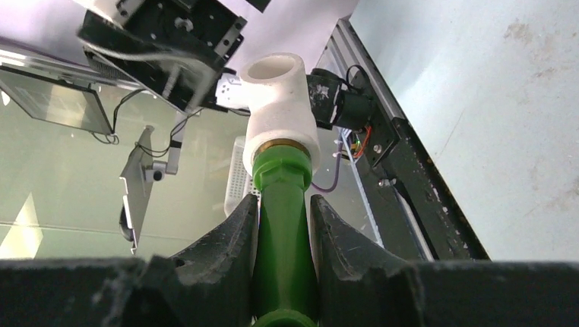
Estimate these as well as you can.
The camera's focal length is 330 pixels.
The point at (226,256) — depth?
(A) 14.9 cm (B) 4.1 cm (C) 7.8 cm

(C)

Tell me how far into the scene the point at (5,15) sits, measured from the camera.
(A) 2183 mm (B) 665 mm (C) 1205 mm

(B)

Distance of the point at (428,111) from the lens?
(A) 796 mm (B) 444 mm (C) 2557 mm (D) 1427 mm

(B)

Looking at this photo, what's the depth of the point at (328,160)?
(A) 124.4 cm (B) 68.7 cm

(B)

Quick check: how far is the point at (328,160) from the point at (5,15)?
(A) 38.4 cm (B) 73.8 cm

(B)

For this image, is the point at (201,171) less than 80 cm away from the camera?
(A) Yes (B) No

(B)

